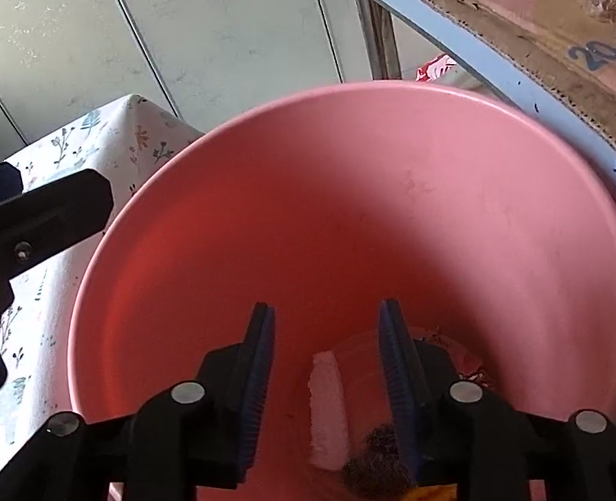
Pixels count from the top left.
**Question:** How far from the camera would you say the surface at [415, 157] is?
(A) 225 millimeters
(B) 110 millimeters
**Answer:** A

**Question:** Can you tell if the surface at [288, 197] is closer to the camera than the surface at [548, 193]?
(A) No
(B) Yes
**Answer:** A

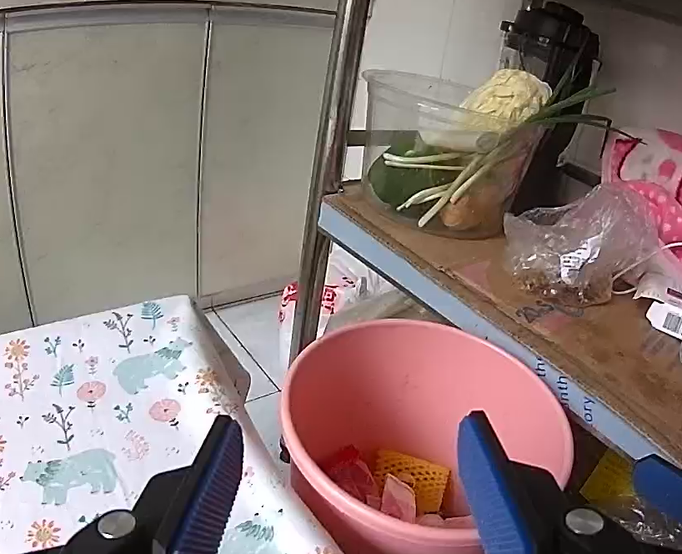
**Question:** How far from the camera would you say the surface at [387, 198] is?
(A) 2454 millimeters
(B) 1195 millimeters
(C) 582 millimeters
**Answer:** C

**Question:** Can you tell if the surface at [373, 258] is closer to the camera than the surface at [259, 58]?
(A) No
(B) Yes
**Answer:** B

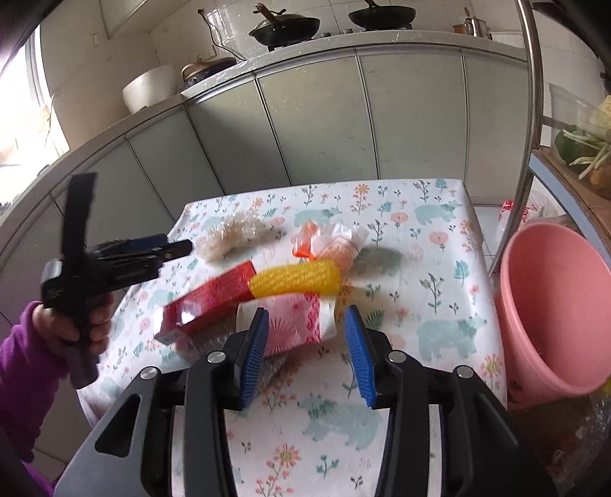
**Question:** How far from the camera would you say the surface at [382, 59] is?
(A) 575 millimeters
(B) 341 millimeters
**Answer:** A

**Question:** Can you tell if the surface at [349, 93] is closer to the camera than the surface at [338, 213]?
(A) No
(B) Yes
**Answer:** A

